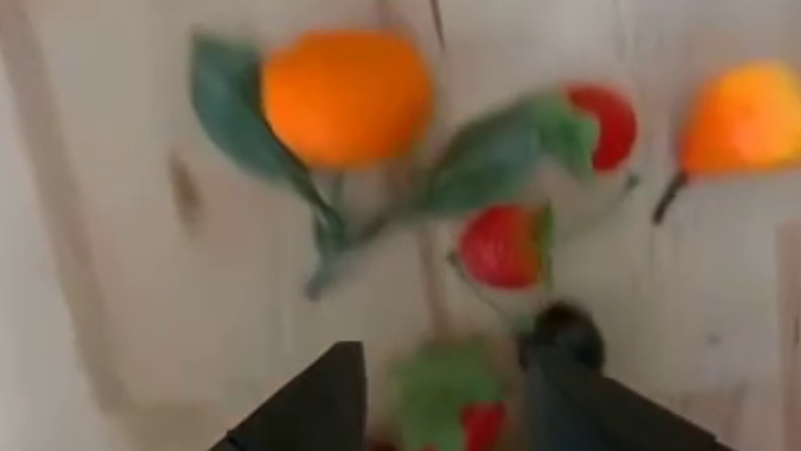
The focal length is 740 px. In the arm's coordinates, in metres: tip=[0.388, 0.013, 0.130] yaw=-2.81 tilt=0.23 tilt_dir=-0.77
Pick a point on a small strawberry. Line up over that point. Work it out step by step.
Small strawberry: at (447, 399)
Where the gripper would land: (456, 259)
Gap right in the picture ≈ -0.002 m
Gap up in the picture ≈ -0.040 m
Picture right, in the arm's axes = (cos(yaw), sin(yaw)) = (cos(-2.81), sin(-2.81)) = (-0.946, -0.326)
Picture up, in the arm's axes = (-sin(yaw), cos(yaw)) = (0.326, -0.946)
Move = gap right · picture right + gap up · picture up = -0.002 · (-0.946, -0.326) + (-0.040) · (0.326, -0.946) = (-0.011, 0.038) m
Target = tip + move = (0.388, 0.013) + (-0.011, 0.038) = (0.377, 0.051) m
Length of the move = √((-0.011)² + 0.038²) = 0.040 m
Lined up to begin with (within 0.02 m)? 0.040 ≥ 0.02, so no
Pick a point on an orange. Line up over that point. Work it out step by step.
Orange: at (344, 95)
Where the gripper would land: (456, 259)
Gap right in the picture ≈ -0.027 m
Gap up in the picture ≈ 0.045 m
Picture right, in the arm's axes = (cos(yaw), sin(yaw)) = (cos(-2.81), sin(-2.81)) = (-0.946, -0.326)
Picture up, in the arm's axes = (-sin(yaw), cos(yaw)) = (0.326, -0.946)
Move = gap right · picture right + gap up · picture up = -0.027 · (-0.946, -0.326) + 0.045 · (0.326, -0.946) = (0.040, -0.034) m
Target = tip + move = (0.388, 0.013) + (0.040, -0.034) = (0.428, -0.021) m
Length of the move = √(0.040² + (-0.034)²) = 0.052 m
Lined up to begin with (within 0.02 m)? 0.052 ≥ 0.02, so no
